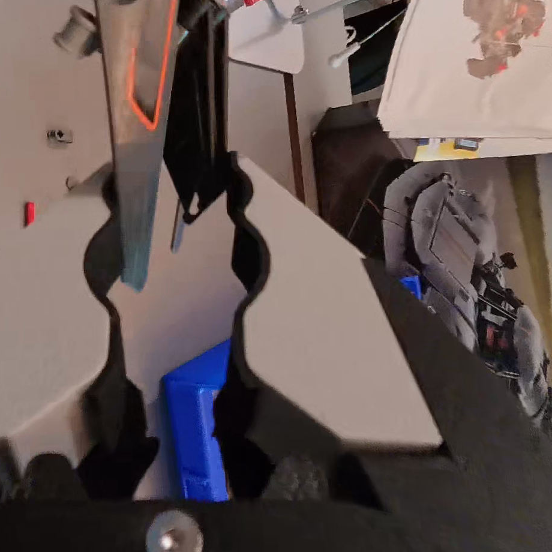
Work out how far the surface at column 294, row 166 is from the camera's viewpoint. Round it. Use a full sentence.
The surface at column 294, row 166 has a depth from the camera of 21 inches.
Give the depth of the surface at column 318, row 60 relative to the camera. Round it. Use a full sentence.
From where the picture was taken, the surface at column 318, row 60 is about 23 inches away.
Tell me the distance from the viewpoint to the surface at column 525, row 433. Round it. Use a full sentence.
The depth of the surface at column 525, row 433 is 3 inches.
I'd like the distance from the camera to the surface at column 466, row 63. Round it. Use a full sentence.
The surface at column 466, row 63 lies at roughly 15 inches from the camera.
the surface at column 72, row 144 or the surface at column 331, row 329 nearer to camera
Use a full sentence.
Checking the surface at column 72, row 144 against the surface at column 331, row 329, the one with less depth is the surface at column 331, row 329.
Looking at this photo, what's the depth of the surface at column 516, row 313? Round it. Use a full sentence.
The depth of the surface at column 516, row 313 is 20 inches.
